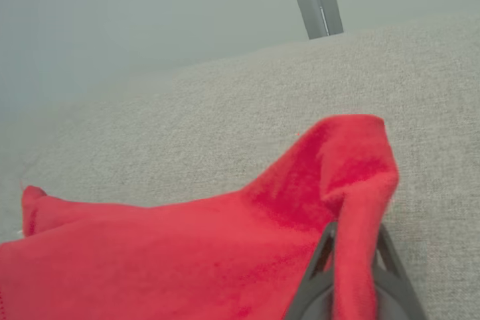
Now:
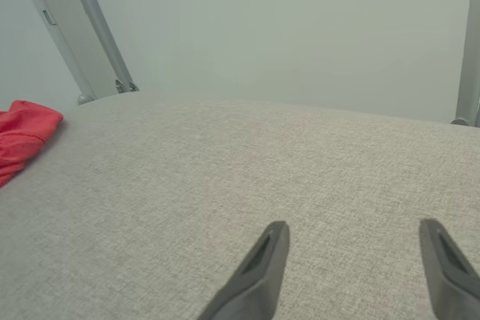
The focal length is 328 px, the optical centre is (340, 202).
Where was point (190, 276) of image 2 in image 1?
[87, 188]
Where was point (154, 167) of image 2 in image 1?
[38, 149]
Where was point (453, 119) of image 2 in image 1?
[309, 41]
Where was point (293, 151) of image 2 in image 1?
[148, 93]
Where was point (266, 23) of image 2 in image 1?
[104, 10]
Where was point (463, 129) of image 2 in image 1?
[283, 33]
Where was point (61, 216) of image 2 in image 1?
out of view
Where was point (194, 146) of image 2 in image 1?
[67, 123]
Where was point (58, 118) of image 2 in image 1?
out of view
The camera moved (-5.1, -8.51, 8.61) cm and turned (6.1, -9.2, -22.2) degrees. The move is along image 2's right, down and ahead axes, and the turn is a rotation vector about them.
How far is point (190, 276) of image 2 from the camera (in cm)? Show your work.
In image 1: (87, 188)
Lens distortion: small
Corrected for the turn = (87, 188) rotated by (-6.1, 9.2, 22.2) degrees = (178, 147)
Parallax in y = 147 − 276 = -129 px
Pixels from centre = 147 − 202 = -55 px
Depth = (focal length × move down − pixels from centre × move ahead) ÷ parallax = (328 × (-8.51) − (-55) × 8.61) ÷ (-129) = (-2791.28 − (-473.55)) ÷ (-129) = -2317.73 ÷ (-129) = 18.0 cm
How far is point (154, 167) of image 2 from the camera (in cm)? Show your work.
In image 1: (38, 149)
Lens distortion: too large to triangulate
Depth ≈ 27.6 cm
